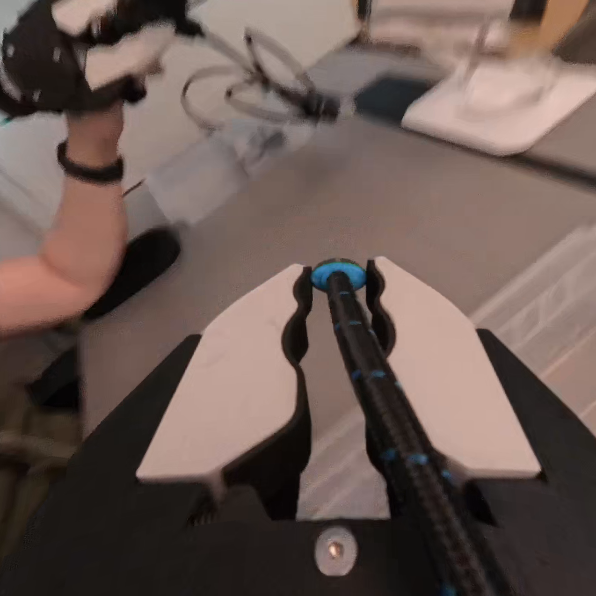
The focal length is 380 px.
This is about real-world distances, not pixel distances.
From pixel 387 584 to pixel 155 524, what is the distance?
35mm

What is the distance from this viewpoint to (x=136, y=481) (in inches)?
2.64

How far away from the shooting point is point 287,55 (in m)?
2.706

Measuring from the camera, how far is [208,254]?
1.914ft

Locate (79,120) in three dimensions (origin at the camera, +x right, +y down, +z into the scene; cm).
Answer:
(-22.7, -19.0, 42.6)

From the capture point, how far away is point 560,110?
416mm

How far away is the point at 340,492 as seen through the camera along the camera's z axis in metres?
0.232

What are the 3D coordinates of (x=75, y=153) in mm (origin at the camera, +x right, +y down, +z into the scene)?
(-249, -167, 460)

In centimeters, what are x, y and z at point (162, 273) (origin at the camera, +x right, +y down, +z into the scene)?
(-20.2, -4.0, 60.9)

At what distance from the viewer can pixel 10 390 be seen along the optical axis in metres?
0.533

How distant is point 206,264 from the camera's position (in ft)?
1.859

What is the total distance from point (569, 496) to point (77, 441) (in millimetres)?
625

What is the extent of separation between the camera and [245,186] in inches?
26.03

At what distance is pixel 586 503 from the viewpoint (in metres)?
0.055
